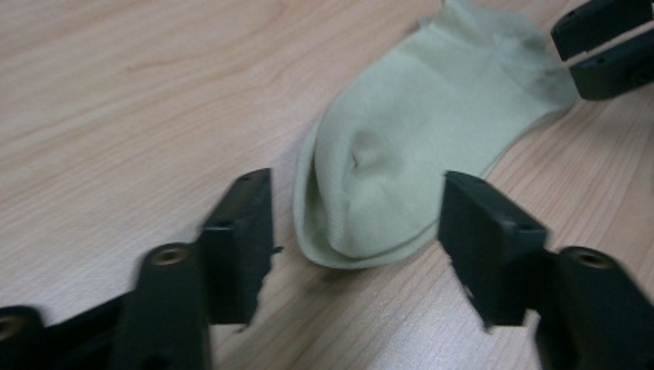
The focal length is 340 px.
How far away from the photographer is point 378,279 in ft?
0.447

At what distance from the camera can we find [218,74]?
17.2cm

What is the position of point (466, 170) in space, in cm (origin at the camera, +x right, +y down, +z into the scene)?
(6.9, -0.7, 16.4)

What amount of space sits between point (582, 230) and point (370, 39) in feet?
0.501

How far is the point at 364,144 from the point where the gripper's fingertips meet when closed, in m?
0.040

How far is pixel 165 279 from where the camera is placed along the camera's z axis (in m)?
0.061

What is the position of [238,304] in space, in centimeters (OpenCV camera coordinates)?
(-2.0, 2.6, 7.4)

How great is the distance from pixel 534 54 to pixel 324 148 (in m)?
0.161

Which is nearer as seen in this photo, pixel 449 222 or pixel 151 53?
pixel 449 222

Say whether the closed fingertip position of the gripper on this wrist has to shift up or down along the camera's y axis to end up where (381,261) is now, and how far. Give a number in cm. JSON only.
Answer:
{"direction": "down", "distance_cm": 2.3}

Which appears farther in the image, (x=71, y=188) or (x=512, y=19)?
(x=512, y=19)

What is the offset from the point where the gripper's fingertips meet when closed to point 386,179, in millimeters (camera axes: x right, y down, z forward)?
(17, -10, 36)

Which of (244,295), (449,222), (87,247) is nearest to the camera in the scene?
(244,295)

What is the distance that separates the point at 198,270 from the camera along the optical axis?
65 millimetres

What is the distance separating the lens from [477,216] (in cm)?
8.1

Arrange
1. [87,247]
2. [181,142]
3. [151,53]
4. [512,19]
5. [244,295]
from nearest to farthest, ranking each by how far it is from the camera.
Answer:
[244,295] → [87,247] → [181,142] → [151,53] → [512,19]

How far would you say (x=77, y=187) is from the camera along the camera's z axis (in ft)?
0.443

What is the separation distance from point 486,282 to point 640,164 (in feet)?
0.590

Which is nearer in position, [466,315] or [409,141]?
[466,315]

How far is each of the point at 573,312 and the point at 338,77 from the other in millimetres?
154

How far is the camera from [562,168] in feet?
0.581

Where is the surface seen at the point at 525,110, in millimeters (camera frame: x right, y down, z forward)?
(108, -41, 182)

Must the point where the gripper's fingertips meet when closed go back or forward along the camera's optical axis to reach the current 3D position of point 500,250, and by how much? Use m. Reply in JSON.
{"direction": "back", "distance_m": 0.041}

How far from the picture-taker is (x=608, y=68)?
0.148 metres

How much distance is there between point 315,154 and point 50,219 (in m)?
0.106

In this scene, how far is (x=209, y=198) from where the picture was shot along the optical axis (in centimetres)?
14.1

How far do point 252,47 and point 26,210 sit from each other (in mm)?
127
